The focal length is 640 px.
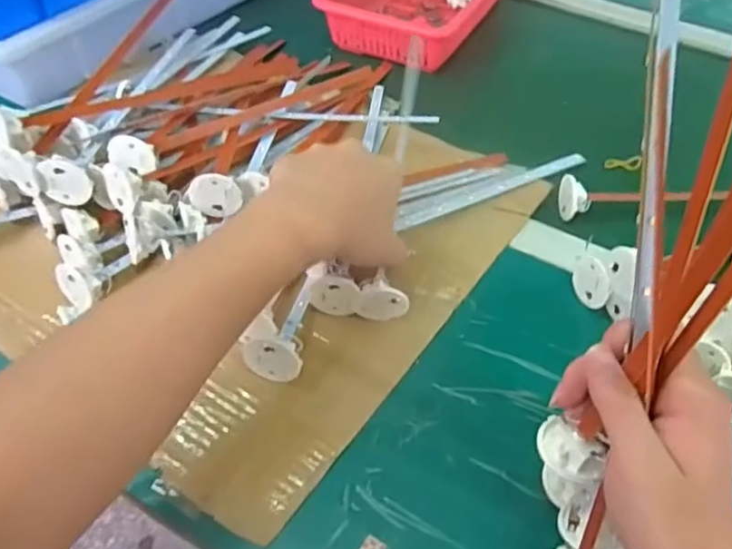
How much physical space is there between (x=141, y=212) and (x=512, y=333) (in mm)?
292

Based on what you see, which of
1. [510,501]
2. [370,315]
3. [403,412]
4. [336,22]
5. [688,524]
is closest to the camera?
[688,524]

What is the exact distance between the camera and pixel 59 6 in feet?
2.067

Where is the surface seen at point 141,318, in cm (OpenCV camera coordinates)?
(-10.7, 2.1, 32.6)

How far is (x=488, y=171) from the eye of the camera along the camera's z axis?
0.571m

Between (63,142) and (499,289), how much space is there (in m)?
0.382

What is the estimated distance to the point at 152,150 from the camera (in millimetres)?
527

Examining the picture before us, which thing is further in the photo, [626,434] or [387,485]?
[387,485]

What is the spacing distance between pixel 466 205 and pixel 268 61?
32.9 centimetres

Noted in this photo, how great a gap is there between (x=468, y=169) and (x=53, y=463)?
403 millimetres

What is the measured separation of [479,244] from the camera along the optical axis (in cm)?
51.9

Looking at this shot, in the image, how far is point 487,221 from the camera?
1.745ft

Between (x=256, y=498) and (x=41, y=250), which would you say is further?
(x=41, y=250)

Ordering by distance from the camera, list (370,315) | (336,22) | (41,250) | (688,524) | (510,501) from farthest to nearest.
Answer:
1. (336,22)
2. (41,250)
3. (370,315)
4. (510,501)
5. (688,524)

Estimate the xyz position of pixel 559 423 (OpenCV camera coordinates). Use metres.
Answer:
(0.104, 0.079, 0.334)

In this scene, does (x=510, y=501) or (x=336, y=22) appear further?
(x=336, y=22)

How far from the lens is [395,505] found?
387 millimetres

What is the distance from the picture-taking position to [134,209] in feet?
1.640

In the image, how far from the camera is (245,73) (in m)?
0.708

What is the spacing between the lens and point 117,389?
31.3 centimetres

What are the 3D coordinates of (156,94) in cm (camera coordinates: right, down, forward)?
(-19.9, -17.5, 64.2)

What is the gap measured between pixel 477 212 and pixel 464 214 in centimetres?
1.1

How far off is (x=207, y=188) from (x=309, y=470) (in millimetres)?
224
